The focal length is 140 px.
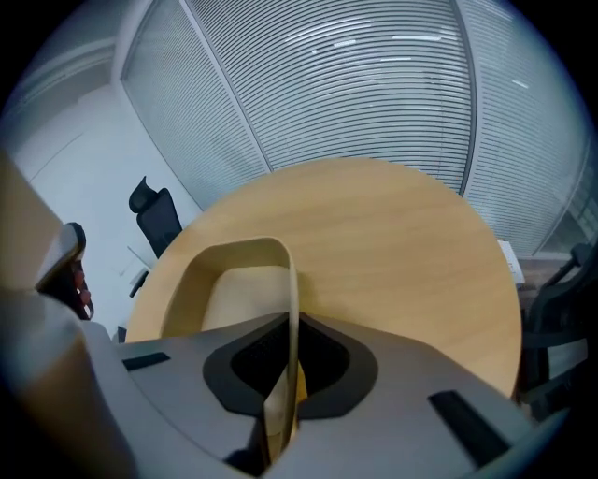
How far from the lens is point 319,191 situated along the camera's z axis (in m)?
0.367

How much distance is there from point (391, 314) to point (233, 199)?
0.683m

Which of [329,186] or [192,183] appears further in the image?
[192,183]

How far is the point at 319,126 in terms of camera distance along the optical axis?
50.5cm

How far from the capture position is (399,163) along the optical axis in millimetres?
498

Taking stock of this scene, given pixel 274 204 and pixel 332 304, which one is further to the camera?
pixel 274 204

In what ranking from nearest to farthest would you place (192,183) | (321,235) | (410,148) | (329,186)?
(321,235) → (329,186) → (410,148) → (192,183)

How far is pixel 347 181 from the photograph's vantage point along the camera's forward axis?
0.354 meters

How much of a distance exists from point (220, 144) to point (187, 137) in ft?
1.033

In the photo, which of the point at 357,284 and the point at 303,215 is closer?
the point at 357,284

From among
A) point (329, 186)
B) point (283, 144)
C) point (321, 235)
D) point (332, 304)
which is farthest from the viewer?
point (283, 144)

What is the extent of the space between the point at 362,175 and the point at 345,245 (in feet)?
0.866

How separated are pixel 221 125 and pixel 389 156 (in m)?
0.856

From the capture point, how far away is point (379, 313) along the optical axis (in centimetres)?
12.5

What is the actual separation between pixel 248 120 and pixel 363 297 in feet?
2.729

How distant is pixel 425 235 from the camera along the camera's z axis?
0.165 meters

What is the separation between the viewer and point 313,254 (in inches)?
8.61

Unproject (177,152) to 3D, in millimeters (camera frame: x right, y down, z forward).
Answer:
(-933, -680, 785)

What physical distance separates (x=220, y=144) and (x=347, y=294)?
3.217 feet

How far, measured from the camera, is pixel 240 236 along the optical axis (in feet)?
1.108

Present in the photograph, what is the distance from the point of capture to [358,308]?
138 millimetres

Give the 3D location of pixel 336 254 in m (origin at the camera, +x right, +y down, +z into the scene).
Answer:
(0.056, 0.021, 0.203)

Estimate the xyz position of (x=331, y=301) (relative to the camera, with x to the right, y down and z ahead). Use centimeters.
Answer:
(3.8, 7.2, 15.5)
